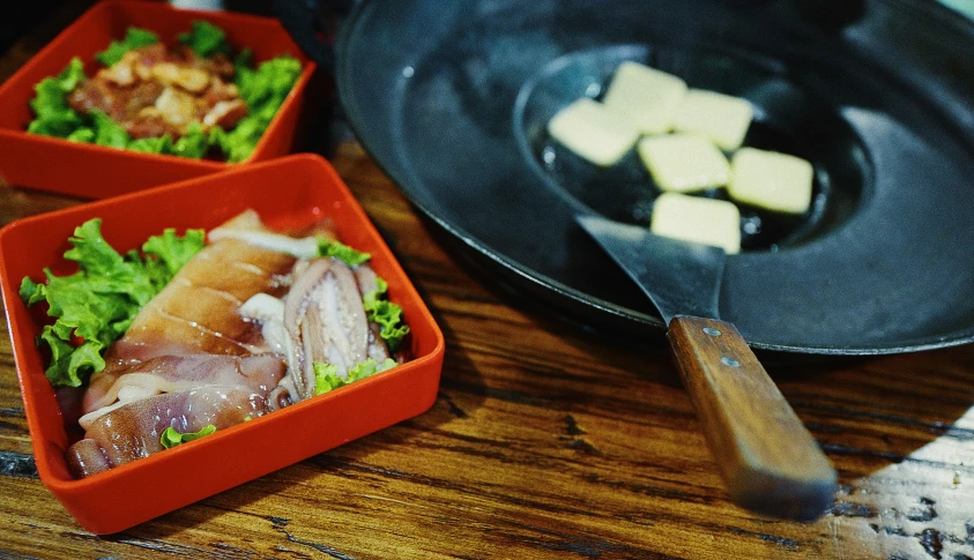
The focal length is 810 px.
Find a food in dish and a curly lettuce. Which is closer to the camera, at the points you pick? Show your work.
Food in dish: at (212, 333), depth ~ 28.8 cm
Curly lettuce: at (196, 139), depth ~ 36.5 cm
Compare the depths: 28.8 < 36.5
Answer: food in dish
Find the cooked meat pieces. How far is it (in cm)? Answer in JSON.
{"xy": [163, 92], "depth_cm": 39.4}
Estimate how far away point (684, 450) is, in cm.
28.9
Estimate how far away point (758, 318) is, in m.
0.313
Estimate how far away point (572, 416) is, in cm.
29.6
